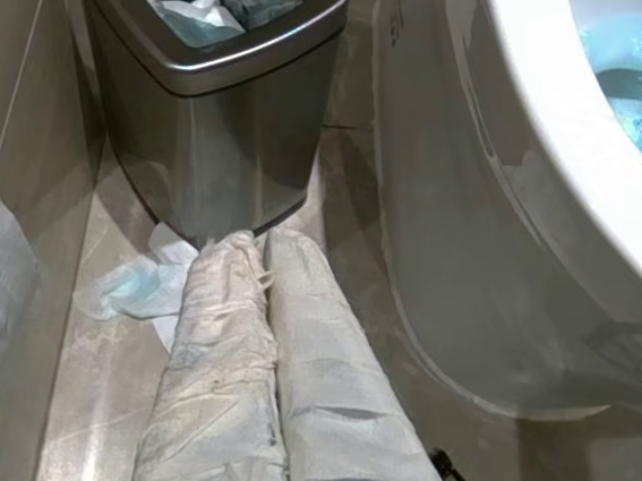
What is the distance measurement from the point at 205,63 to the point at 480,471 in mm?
477

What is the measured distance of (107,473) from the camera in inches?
26.77

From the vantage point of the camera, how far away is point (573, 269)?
0.407 metres

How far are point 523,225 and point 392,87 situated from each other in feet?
1.456

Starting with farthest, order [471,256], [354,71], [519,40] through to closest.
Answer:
[354,71], [471,256], [519,40]

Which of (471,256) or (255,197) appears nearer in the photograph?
(471,256)

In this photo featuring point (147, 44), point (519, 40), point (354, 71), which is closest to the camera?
point (519, 40)

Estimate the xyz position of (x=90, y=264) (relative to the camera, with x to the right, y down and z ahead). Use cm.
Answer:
(-25.6, 2.5, 78.6)

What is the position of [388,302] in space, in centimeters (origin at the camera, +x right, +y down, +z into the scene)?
(7.1, 6.8, 82.1)

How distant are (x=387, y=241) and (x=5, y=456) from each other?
1.542ft

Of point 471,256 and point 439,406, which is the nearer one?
point 471,256

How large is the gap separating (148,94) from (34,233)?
15.8 centimetres

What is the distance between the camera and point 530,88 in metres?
0.418

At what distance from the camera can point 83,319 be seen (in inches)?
29.68

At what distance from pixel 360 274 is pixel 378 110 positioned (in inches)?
8.32

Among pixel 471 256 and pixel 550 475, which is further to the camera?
pixel 550 475

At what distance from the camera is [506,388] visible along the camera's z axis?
2.448 feet

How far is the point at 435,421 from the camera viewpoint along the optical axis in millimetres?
764

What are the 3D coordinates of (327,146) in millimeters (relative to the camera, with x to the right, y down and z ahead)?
(5, -113, 909)

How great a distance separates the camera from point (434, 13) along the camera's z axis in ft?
1.778

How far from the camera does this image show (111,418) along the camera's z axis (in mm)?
708

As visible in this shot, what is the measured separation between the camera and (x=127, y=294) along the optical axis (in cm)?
77.2

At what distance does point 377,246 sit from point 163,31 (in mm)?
380
